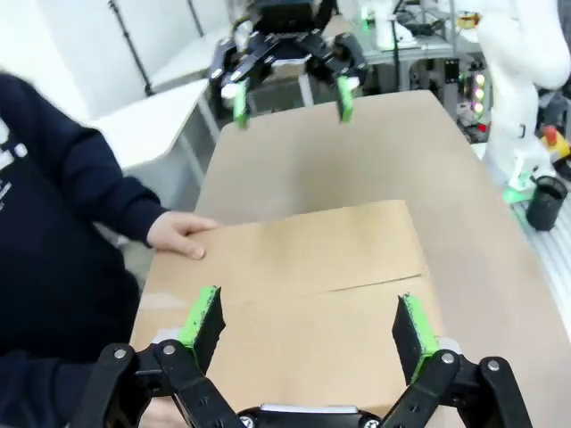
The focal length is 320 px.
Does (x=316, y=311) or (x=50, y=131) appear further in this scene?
(x=50, y=131)

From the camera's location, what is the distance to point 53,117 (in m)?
0.434

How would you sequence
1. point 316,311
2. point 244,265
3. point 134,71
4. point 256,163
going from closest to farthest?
point 316,311
point 244,265
point 256,163
point 134,71

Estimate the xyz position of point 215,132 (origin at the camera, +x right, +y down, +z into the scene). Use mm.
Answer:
(-430, -529, 1899)

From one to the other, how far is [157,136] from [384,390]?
100.8cm

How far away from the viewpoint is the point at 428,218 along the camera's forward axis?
1.624 feet

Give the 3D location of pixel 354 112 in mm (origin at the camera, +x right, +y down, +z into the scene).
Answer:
(172, -266, 769)

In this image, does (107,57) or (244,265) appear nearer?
(244,265)

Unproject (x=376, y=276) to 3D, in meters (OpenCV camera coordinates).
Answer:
(0.096, 0.061, 0.330)

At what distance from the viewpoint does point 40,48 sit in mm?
1111

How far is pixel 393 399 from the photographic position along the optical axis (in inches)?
9.39

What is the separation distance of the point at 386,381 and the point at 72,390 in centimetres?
32.9

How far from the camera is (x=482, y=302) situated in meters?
0.371

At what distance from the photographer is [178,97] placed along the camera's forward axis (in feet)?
4.016

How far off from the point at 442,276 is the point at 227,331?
0.300 metres

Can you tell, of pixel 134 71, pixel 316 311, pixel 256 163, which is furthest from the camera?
pixel 134 71

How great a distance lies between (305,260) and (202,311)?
259mm

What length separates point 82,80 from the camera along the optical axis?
143.3 centimetres

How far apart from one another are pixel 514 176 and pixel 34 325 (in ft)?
3.090

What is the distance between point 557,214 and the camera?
523 millimetres

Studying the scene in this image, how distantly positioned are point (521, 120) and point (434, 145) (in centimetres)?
21.3

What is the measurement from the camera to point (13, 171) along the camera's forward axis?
0.347 metres
